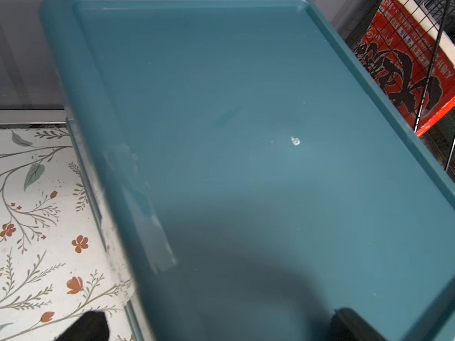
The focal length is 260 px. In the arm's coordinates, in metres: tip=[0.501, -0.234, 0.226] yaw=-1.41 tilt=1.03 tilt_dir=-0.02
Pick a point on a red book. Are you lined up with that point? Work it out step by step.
Red book: at (397, 43)
Spot straight below the gripper: (214, 321)
Error right in the picture ≈ 0.233 m
Error up in the picture ≈ 0.279 m
Picture right, in the arm's axes = (cos(yaw), sin(yaw)) = (cos(-1.41), sin(-1.41)) = (0.160, -0.987)
Picture up, in the arm's axes = (-sin(yaw), cos(yaw)) = (0.987, 0.160)
Move = error right × picture right + error up × picture up = 0.233 × (0.160, -0.987) + 0.279 × (0.987, 0.160) = (0.313, -0.185) m
Goal = tip + move = (0.501, -0.234) + (0.313, -0.185) = (0.814, -0.419) m
Length of the move = √(0.313² + (-0.185)²) = 0.364 m
Lined up (within 0.02 m)? 0.364 ≥ 0.02, so no
